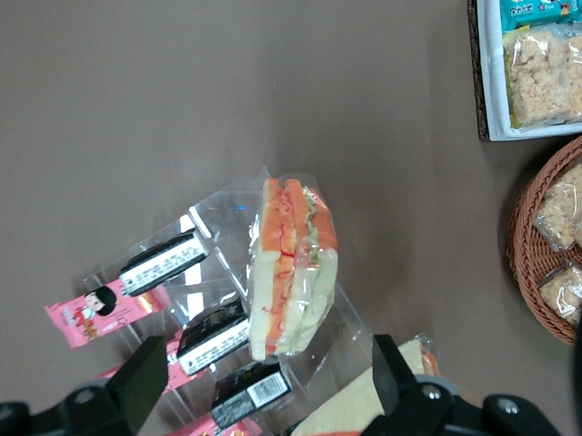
camera depth of point [453, 114]: 47.0 cm.
straight-line distance point [275, 417] to point [566, 85]: 54.2 cm.
point [453, 114] / point [283, 382] distance: 39.7 cm.
point [135, 177] z-depth: 43.1 cm.
point [566, 85] depth: 41.3 cm.
